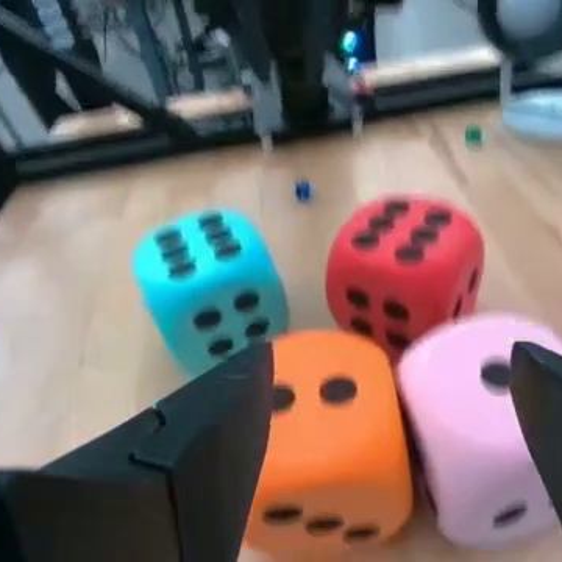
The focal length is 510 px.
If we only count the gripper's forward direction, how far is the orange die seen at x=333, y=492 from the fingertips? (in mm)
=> 62 mm
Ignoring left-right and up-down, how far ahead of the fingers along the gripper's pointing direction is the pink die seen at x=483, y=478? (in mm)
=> 59 mm
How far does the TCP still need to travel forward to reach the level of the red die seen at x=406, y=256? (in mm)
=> 176 mm
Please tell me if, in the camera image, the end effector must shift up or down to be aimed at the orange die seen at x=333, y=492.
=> down
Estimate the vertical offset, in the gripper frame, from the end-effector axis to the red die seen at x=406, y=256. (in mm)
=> down by 34 mm
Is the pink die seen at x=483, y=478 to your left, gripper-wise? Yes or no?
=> no
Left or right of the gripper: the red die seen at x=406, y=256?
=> right
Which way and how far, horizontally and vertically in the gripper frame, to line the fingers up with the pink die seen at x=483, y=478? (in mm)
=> right by 40 mm, down by 85 mm
